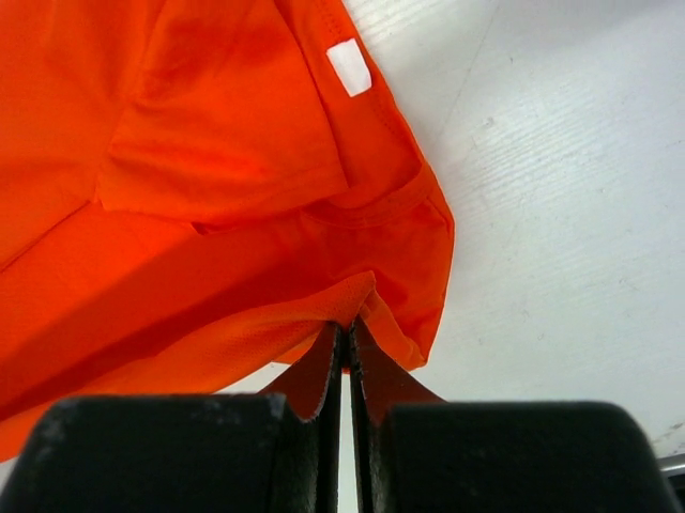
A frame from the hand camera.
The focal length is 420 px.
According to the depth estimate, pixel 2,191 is 0.273 m from the camera.
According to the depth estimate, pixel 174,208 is 0.263 m from the camera.
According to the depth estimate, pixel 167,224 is 0.278 m from the camera.
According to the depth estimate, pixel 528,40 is 0.208 m from the camera.
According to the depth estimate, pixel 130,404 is 0.034 m from the camera.
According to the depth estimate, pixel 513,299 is 0.275 m from the camera.
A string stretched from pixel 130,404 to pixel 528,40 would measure 0.238 m.
